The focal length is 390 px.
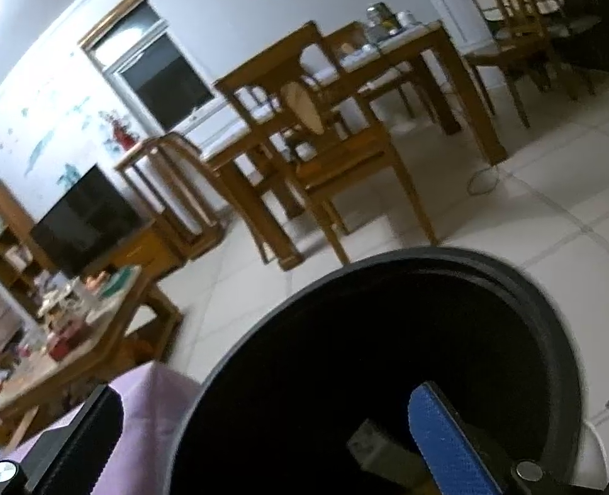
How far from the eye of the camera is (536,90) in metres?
2.226

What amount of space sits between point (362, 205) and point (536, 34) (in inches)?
63.35

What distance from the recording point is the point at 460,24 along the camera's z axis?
2.584m

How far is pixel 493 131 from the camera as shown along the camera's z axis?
1738 mm

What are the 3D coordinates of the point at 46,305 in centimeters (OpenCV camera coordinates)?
(-165.6, 34.0, 209.5)

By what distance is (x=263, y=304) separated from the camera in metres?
1.938

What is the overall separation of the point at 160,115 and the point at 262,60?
8.163 ft

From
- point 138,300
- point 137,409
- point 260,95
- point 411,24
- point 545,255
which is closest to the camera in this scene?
point 137,409

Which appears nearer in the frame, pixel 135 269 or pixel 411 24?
pixel 411 24

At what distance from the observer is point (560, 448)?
0.113 meters

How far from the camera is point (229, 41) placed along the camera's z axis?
9.834 ft

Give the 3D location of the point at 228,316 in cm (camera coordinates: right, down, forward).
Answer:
(-40.3, 36.4, 203.1)

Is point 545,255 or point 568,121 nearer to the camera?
point 545,255

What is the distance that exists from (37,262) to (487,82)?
4666 millimetres

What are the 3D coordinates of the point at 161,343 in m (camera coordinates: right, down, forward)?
(-0.806, 0.534, 2.053)

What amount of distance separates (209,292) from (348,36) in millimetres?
2267

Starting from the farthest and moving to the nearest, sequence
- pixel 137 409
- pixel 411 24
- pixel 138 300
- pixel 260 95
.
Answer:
1. pixel 260 95
2. pixel 138 300
3. pixel 411 24
4. pixel 137 409

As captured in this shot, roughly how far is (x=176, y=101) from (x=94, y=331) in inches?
92.65

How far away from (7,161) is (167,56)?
2098 millimetres

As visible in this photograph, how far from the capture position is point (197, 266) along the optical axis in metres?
3.037

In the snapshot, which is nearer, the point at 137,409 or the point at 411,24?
the point at 137,409

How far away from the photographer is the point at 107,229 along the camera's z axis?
3274mm

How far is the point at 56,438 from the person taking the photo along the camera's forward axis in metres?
0.071
